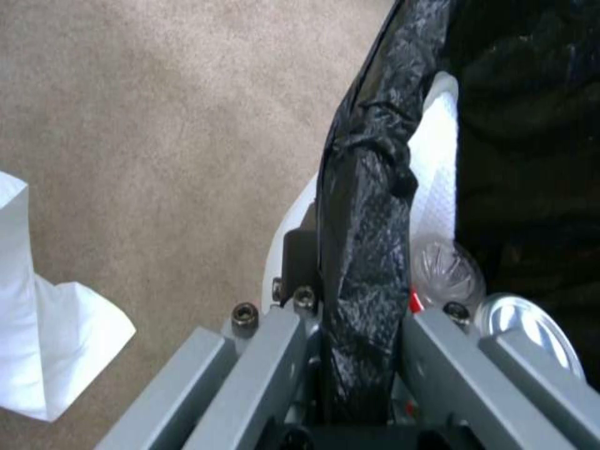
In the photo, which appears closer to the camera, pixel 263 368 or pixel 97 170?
pixel 263 368

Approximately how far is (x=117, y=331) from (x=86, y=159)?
21.9cm

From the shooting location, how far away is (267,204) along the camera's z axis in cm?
61.1

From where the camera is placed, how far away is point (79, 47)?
555 millimetres

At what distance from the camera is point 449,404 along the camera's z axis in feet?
0.235

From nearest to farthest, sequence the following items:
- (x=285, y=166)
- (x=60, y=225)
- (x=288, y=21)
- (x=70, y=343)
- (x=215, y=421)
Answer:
1. (x=215, y=421)
2. (x=70, y=343)
3. (x=60, y=225)
4. (x=285, y=166)
5. (x=288, y=21)

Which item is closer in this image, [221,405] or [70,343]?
[221,405]

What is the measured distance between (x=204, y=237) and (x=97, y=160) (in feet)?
0.636

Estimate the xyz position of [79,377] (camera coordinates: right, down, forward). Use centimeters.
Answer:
(-28.3, 14.9, 39.0)

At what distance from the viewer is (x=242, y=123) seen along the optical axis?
65.2 centimetres

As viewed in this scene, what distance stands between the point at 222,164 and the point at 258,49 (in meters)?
0.295

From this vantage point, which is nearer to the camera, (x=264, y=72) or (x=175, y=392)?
(x=175, y=392)

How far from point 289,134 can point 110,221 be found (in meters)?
0.385

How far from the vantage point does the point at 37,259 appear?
1.367 feet

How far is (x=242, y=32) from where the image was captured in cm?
75.9

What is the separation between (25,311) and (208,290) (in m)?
0.258

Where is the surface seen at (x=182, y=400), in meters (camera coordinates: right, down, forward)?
(-0.025, 0.029, 0.065)

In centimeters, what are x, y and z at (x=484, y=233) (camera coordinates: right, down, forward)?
(13.7, 0.5, 22.7)

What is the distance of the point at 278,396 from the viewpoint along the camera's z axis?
0.240 ft

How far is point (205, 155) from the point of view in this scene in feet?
1.921

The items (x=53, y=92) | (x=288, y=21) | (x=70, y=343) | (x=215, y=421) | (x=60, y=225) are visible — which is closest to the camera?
(x=215, y=421)

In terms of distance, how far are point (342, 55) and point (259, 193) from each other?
1.628 feet

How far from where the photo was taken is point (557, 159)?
0.610ft
